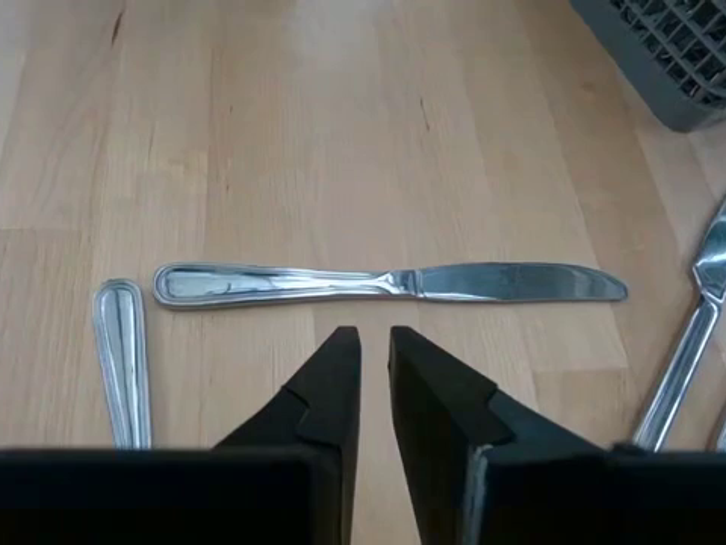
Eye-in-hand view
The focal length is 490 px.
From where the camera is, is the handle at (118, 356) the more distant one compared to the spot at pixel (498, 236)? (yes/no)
no
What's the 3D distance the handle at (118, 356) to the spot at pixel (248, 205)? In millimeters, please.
roughly 87 millimeters
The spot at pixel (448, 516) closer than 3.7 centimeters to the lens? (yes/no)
no
